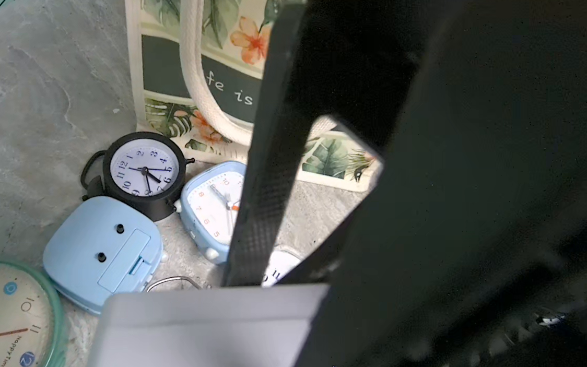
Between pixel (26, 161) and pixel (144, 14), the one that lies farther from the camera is pixel (26, 161).
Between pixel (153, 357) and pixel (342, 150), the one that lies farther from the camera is pixel (342, 150).
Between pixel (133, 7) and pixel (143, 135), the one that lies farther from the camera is pixel (143, 135).
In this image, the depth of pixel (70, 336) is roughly 27.3 cm.
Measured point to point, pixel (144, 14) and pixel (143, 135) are 12.4 cm apart.
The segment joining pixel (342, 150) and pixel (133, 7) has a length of 25.0 cm.
